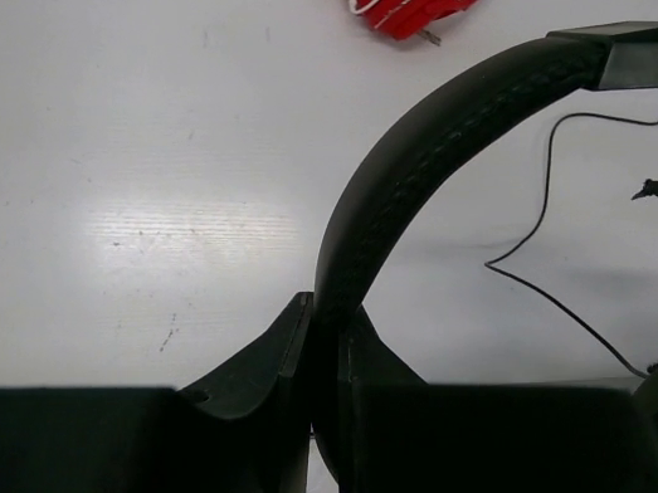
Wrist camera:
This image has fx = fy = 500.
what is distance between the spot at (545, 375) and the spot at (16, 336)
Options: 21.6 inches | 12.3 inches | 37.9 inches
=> 21.6 inches
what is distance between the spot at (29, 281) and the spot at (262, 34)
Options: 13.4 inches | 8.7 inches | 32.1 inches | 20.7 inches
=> 13.4 inches
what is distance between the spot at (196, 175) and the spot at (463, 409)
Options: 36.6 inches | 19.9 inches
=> 19.9 inches
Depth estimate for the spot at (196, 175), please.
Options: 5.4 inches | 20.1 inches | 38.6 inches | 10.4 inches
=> 20.1 inches
